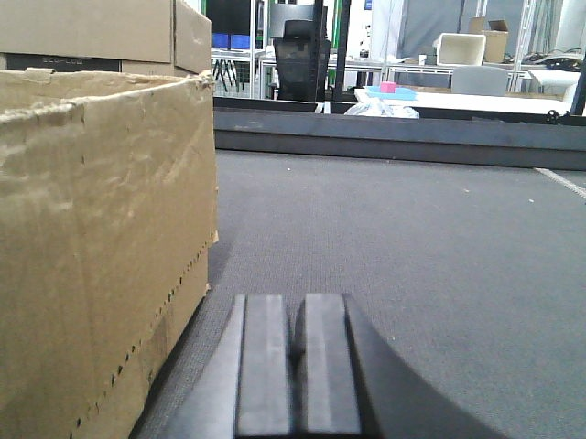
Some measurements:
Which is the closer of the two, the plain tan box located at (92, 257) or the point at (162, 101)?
The closer one is the plain tan box located at (92, 257).
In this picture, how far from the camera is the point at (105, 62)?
About 33.0 in from the camera.
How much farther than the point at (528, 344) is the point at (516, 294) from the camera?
4.0 in, approximately.
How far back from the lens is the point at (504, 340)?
14.5 in, roughly.
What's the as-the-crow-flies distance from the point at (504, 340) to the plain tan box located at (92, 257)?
Around 12.9 in, point to point.
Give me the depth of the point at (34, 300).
Close to 6.9 in.
